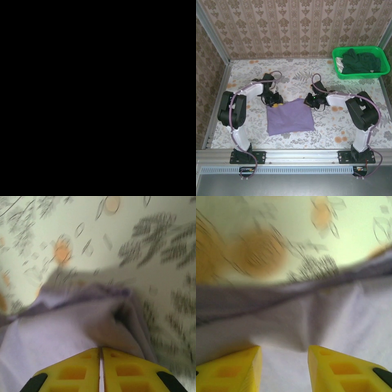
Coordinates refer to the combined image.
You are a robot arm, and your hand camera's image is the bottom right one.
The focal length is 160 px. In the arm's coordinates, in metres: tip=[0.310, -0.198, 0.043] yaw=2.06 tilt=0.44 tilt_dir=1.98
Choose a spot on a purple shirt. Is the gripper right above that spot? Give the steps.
Purple shirt: at (313, 314)
Where the gripper would land: (277, 340)
Gap right in the picture ~ 0.030 m
Gap up in the picture ~ 0.008 m
Picture right, in the arm's axes = (cos(yaw), sin(yaw)) = (cos(2.06), sin(2.06)) = (-0.470, 0.883)
Picture up, in the arm's axes = (-sin(yaw), cos(yaw)) = (-0.883, -0.470)
Move = gap right * picture right + gap up * picture up = 0.030 * (-0.470, 0.883) + 0.008 * (-0.883, -0.470) = (-0.021, 0.023) m
Goal = tip + move = (0.310, -0.198) + (-0.021, 0.023) = (0.289, -0.175) m
Distance to move = sqrt((-0.021)**2 + 0.023**2) = 0.031 m
Lined up (within 0.02 m)? 0.031 >= 0.02, so no
